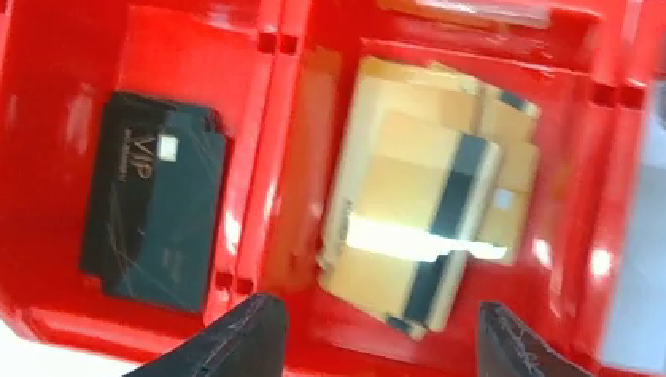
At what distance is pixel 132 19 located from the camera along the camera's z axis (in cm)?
34.9

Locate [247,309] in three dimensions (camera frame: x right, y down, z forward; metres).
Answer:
(-0.016, 0.023, 0.134)

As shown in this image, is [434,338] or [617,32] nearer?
[617,32]

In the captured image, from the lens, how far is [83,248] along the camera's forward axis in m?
0.34

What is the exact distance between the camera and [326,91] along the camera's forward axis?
0.28m

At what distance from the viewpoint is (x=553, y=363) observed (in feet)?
0.32

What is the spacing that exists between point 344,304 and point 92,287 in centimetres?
12.4

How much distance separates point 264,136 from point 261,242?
0.04 metres

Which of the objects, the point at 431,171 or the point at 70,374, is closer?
the point at 431,171

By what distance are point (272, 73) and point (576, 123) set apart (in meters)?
0.11

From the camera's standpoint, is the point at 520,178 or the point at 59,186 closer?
the point at 520,178

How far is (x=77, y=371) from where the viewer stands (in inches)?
14.20

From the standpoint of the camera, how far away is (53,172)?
0.32m

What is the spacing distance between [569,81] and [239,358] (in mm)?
228

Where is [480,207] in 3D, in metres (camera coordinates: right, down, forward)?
(0.064, 0.008, 0.291)

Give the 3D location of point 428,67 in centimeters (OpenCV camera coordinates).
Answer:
(4.3, -5.3, 30.7)

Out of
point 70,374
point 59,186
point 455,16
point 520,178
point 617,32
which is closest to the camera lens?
point 617,32

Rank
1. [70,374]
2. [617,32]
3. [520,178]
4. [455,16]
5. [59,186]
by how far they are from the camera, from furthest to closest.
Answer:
[70,374], [59,186], [520,178], [455,16], [617,32]

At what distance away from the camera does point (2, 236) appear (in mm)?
300

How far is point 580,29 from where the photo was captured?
9.24 inches

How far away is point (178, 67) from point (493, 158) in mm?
157

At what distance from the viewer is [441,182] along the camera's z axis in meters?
0.29

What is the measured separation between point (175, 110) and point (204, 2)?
0.05m
